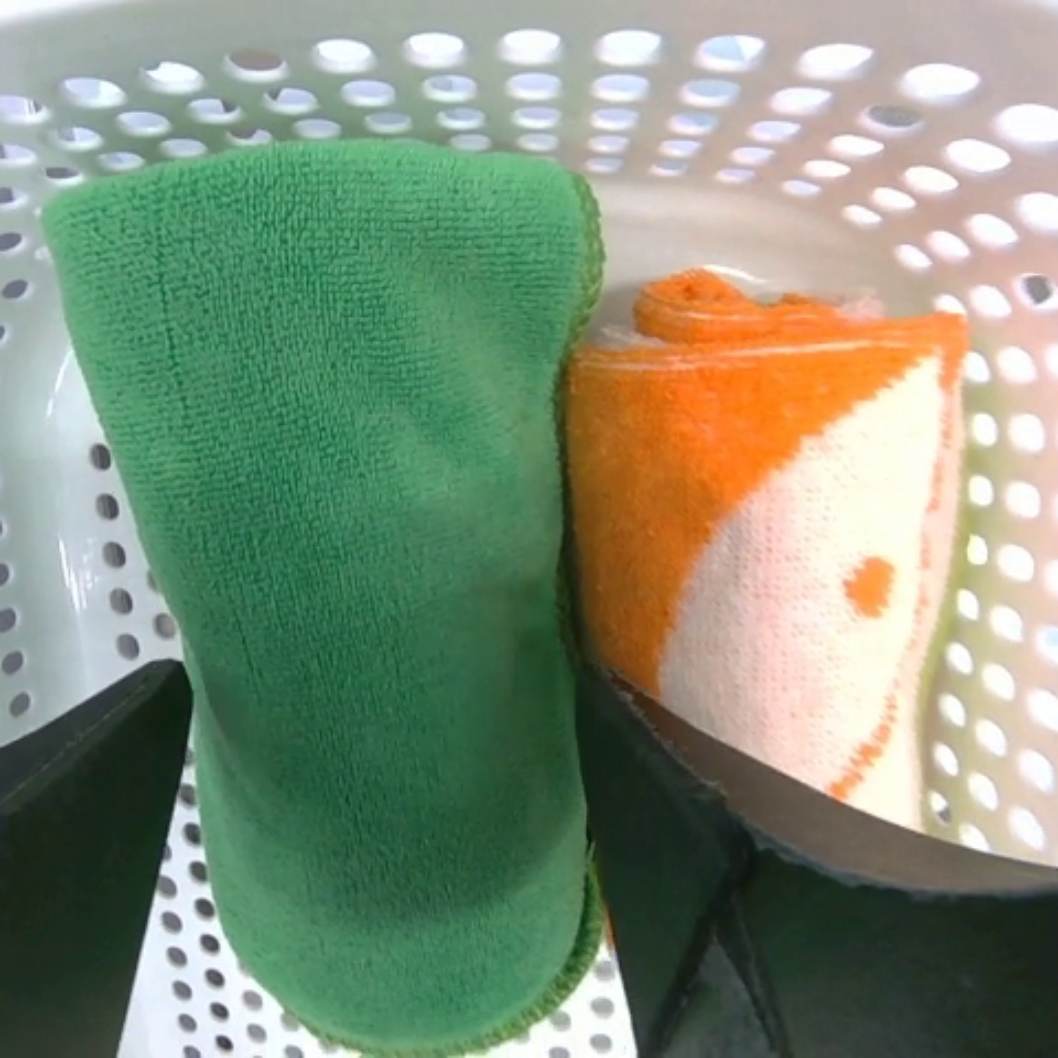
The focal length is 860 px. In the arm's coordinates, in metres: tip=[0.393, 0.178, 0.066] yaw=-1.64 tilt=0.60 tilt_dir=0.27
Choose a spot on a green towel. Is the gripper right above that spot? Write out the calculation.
Green towel: pixel (320, 331)
Going straight down, the gripper lands at: (378, 677)
Offset right in the image ≈ -0.002 m
Offset up in the image ≈ 0.059 m
Image right, in the arm's axes = (cos(yaw), sin(yaw)) = (cos(-1.64), sin(-1.64)) = (-0.069, -0.998)
Image up, in the arm's axes = (-sin(yaw), cos(yaw)) = (0.998, -0.069)
Move = offset right * image right + offset up * image up = -0.002 * (-0.069, -0.998) + 0.059 * (0.998, -0.069) = (0.059, -0.002) m
Target = tip + move = (0.393, 0.178) + (0.059, -0.002) = (0.452, 0.176) m
Distance to move = sqrt(0.059^2 + (-0.002)^2) = 0.059 m
Lined up (within 0.02 m)? 0.059 >= 0.02, so no
